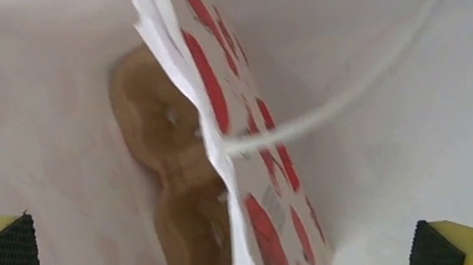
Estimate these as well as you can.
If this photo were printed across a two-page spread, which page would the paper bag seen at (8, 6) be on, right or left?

left

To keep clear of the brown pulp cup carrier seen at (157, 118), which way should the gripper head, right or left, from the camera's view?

right

